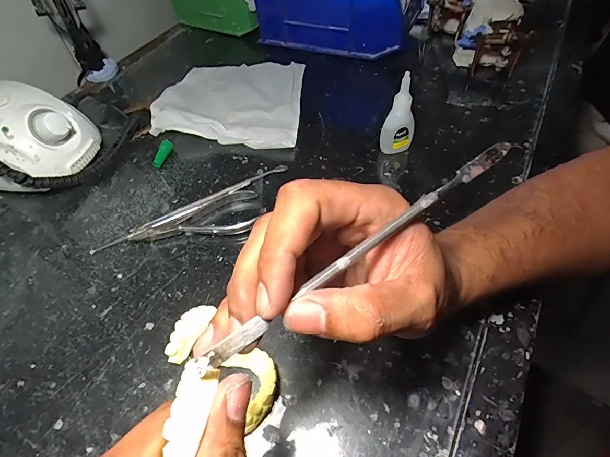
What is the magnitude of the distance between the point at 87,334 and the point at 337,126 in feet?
1.08

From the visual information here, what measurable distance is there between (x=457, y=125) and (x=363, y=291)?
0.35m

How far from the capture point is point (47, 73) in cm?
55.4

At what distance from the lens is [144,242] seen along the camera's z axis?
33.4 centimetres

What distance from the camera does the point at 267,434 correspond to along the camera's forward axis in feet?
0.76

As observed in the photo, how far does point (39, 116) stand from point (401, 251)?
387 millimetres

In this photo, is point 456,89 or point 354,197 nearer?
point 354,197

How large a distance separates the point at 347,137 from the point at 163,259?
240 mm

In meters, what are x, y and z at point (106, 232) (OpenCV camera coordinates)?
(-0.196, 0.004, 0.346)

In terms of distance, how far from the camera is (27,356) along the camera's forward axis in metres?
0.28

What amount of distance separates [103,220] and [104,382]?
0.544 ft

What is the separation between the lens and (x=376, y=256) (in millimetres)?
159

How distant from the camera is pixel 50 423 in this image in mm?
245

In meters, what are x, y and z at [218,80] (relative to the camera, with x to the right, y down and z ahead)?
(-0.121, -0.206, 0.487)

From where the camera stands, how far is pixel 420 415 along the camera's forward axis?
0.758ft

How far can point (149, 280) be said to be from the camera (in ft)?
1.02

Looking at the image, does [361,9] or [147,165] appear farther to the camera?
[361,9]

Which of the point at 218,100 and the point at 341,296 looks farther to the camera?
the point at 218,100

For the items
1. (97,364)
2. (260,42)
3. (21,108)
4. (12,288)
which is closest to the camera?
(97,364)

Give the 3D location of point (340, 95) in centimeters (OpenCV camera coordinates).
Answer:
(4.6, -17.1, 45.2)

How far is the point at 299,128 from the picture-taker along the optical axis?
41.5cm

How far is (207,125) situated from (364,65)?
0.23m

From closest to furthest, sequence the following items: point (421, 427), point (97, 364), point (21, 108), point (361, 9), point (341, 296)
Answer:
1. point (341, 296)
2. point (421, 427)
3. point (97, 364)
4. point (21, 108)
5. point (361, 9)
